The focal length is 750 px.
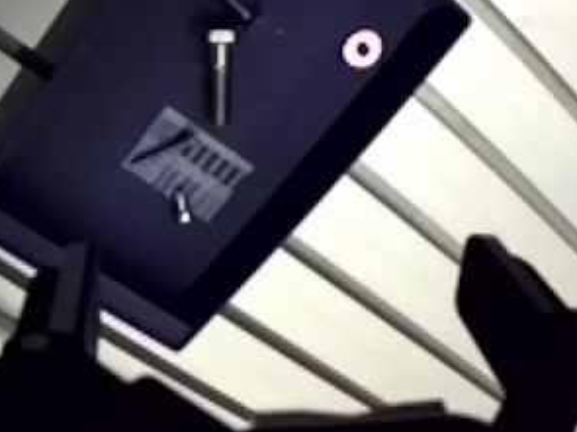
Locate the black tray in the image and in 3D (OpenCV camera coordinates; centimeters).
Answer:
[108,129], at (-8.0, -3.9, 32.8)

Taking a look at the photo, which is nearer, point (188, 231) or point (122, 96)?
point (122, 96)

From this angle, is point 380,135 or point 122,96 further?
point 380,135

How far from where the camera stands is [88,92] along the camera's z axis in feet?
1.04

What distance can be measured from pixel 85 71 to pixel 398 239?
18.0 cm

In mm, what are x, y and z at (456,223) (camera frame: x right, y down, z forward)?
(89, 5, 389)

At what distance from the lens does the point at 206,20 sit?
313 millimetres

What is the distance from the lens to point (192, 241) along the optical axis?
362 millimetres

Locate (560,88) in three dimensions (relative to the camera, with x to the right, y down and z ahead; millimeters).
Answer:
(144, -63, 370)

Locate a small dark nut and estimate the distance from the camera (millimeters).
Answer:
(239, 2), 308 millimeters

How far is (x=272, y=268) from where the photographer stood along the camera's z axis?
1.264ft

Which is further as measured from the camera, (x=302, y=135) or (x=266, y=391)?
(x=266, y=391)

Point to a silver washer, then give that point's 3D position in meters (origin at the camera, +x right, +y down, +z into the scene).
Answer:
[362, 45], at (0.034, -0.075, 0.331)

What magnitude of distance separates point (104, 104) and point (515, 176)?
8.50 inches

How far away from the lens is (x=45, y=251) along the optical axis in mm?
330

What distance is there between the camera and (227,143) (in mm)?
342

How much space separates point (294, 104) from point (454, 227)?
0.11 meters

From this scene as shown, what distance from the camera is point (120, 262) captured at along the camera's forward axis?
1.184ft

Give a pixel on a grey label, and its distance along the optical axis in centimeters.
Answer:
(192, 157), 34.1 centimeters

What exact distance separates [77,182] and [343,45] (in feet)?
0.45

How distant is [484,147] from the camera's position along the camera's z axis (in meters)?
0.38

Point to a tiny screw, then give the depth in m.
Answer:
(182, 210), 0.347 m
